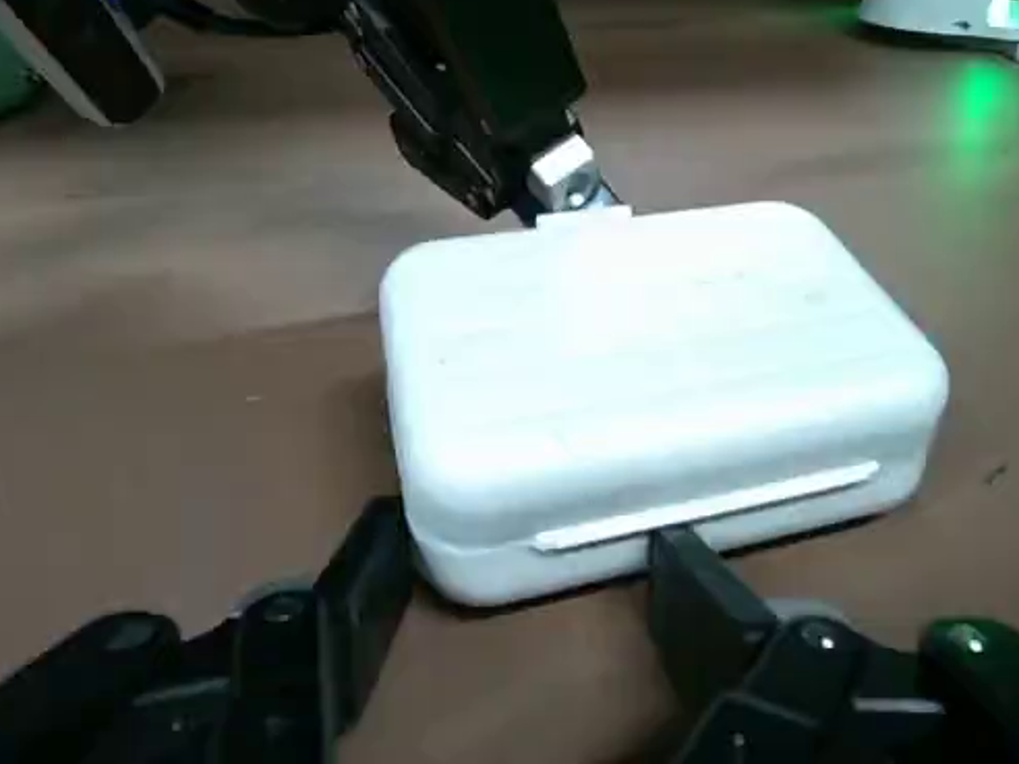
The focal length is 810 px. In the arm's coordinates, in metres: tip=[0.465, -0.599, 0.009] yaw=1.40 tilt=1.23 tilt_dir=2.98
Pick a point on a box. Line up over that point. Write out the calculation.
Box: pixel (641, 361)
Spot straight below the gripper: (539, 539)
Gap right in the picture ≈ 0.020 m
Gap up in the picture ≈ 0.010 m
Picture right, in the arm's axes = (cos(yaw), sin(yaw)) = (cos(1.40), sin(1.40)) = (0.170, 0.985)
Picture up, in the arm's axes = (-sin(yaw), cos(yaw)) = (-0.985, 0.170)
Move = gap right * picture right + gap up * picture up = 0.020 * (0.170, 0.985) + 0.010 * (-0.985, 0.170) = (-0.006, 0.021) m
Target = tip + move = (0.465, -0.599) + (-0.006, 0.021) = (0.459, -0.578) m
Length of the move = sqrt((-0.006)^2 + 0.021^2) = 0.022 m
Lined up before moving (within 0.02 m)? 0.022 >= 0.02, so no
